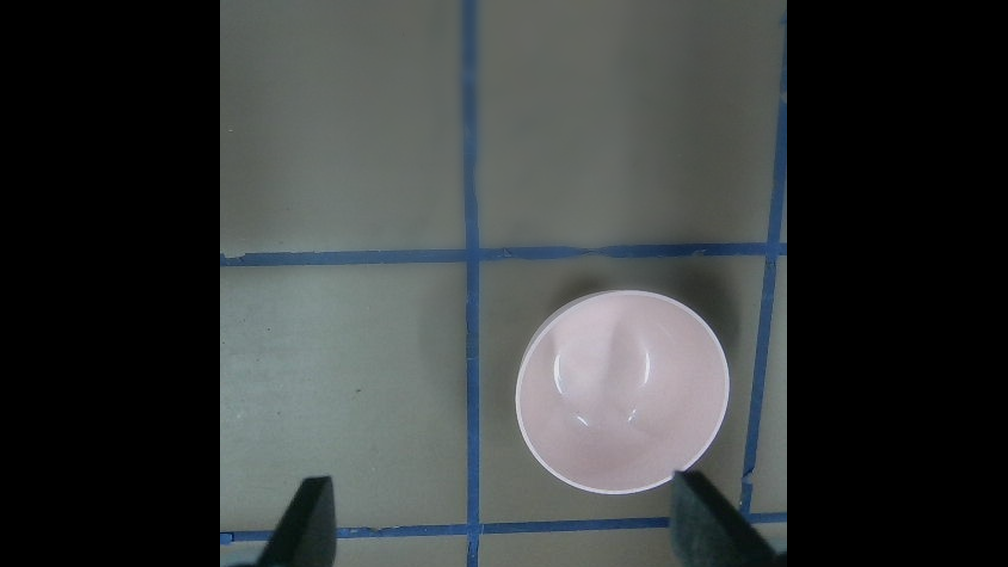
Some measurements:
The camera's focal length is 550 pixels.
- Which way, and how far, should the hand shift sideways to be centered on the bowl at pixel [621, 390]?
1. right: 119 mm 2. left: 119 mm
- 1. right: 119 mm
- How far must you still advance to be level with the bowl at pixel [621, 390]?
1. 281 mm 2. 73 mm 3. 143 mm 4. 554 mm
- 1. 281 mm
